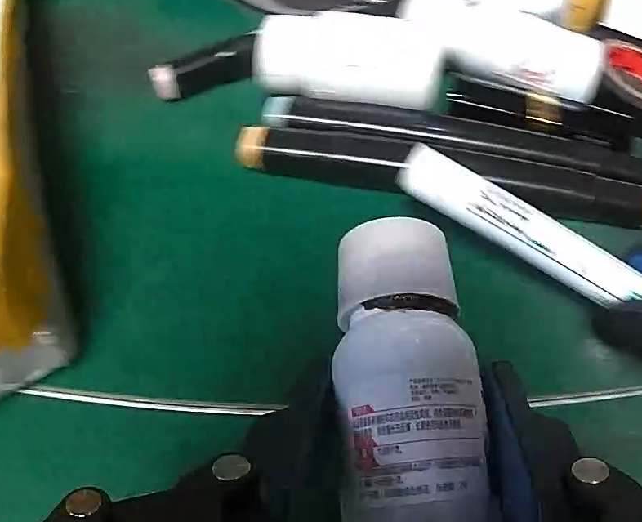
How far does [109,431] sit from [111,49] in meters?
0.17

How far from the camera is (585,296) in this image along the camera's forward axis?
14.0 centimetres

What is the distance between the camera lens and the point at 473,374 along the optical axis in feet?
0.34

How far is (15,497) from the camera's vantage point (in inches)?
4.35

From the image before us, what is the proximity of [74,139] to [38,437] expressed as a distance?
0.365 ft

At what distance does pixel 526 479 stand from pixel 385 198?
0.338 ft

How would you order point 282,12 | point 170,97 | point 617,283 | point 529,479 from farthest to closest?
point 282,12 → point 170,97 → point 617,283 → point 529,479

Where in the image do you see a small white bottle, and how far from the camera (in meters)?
(406, 382), 0.099 meters

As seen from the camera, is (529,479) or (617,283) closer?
(529,479)

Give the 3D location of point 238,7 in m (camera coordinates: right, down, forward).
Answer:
(-0.044, -0.121, 0.220)

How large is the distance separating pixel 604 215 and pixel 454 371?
0.294ft

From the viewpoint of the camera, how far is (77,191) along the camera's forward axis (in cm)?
16.3

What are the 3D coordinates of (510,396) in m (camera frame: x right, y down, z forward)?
(0.038, 0.029, 0.097)

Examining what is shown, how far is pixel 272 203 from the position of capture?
15.9 cm

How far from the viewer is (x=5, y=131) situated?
0.11 meters

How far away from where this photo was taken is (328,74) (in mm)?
155

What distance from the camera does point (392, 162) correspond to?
15.0 centimetres

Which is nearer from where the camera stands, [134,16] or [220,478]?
[220,478]
